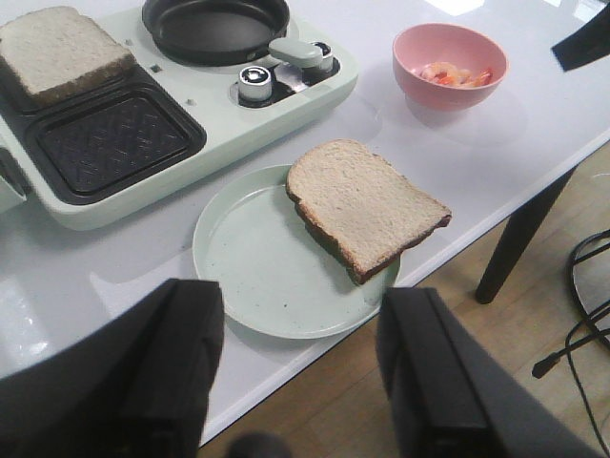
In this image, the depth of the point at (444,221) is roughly 425 mm.
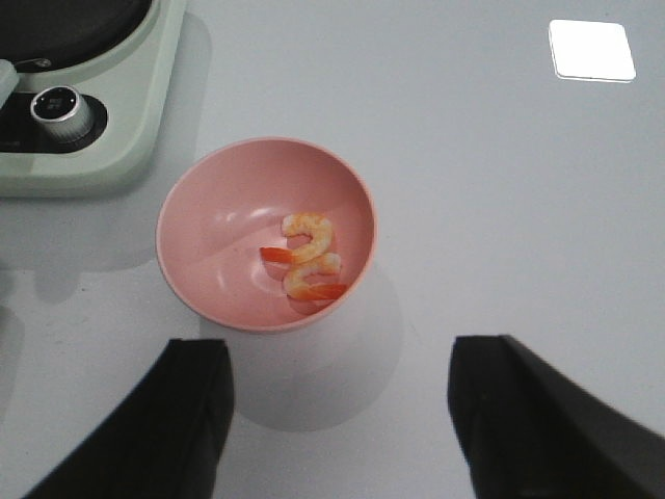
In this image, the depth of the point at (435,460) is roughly 307 mm.
